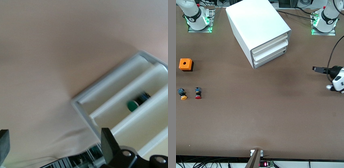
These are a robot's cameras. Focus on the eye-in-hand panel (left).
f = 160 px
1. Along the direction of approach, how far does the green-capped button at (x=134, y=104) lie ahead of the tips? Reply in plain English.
Looks like 0.308 m.
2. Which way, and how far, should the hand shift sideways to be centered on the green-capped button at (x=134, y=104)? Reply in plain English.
About 0.221 m to the right, I think.
